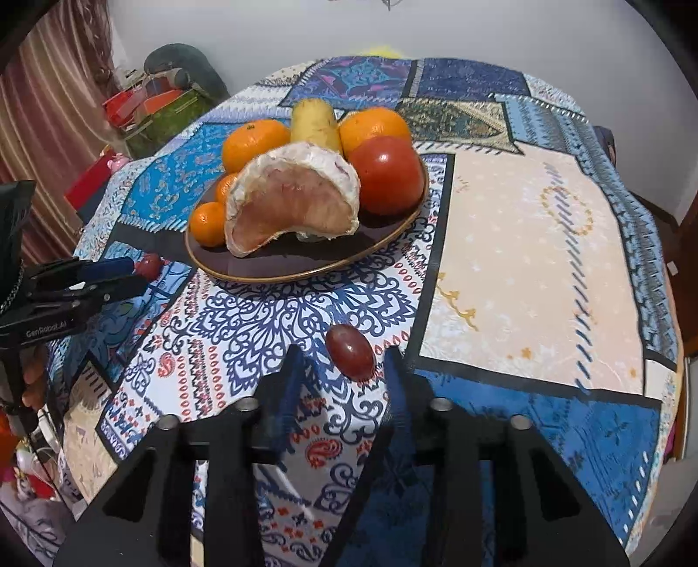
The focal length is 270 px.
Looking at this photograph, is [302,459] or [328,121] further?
[328,121]

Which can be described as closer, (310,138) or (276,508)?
(276,508)

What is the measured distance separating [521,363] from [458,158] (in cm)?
18.5

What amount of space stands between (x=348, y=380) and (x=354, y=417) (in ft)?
0.062

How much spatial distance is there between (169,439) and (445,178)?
238mm

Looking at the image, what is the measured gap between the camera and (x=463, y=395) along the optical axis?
114 mm

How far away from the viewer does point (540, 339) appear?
11.8 centimetres

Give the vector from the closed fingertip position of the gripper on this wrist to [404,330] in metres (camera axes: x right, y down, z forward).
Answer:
(0.032, -0.015, 0.008)

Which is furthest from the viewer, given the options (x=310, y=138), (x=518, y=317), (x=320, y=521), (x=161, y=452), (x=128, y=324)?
(x=128, y=324)

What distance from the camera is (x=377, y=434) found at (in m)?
0.112

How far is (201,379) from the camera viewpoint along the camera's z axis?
134mm

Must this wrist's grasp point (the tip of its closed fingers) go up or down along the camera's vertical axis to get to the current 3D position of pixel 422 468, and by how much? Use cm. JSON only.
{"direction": "down", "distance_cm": 4.6}

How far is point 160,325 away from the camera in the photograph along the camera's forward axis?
163 mm

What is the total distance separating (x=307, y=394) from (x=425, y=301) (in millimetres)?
80

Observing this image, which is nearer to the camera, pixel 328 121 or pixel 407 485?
pixel 407 485

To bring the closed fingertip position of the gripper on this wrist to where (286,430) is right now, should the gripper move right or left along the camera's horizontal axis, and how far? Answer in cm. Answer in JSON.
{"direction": "left", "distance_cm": 1.8}

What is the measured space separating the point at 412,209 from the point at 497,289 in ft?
0.233

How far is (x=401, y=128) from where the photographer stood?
16.7 centimetres

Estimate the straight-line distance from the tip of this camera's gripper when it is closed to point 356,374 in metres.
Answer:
0.010

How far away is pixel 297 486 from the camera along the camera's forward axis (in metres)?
0.100

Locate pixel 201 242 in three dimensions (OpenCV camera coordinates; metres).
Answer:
(-0.100, -0.034, 0.174)

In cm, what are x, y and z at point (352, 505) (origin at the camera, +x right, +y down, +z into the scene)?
(0.5, 10.0, 9.5)

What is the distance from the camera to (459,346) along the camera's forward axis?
12.8 cm

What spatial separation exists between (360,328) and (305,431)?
0.200 ft

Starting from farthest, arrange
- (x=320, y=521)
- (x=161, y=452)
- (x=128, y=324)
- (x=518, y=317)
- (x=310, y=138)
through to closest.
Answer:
(x=128, y=324) > (x=310, y=138) > (x=518, y=317) > (x=320, y=521) > (x=161, y=452)

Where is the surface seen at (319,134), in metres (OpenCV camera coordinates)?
(-0.014, -0.099, 0.151)

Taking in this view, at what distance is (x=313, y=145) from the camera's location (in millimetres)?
112
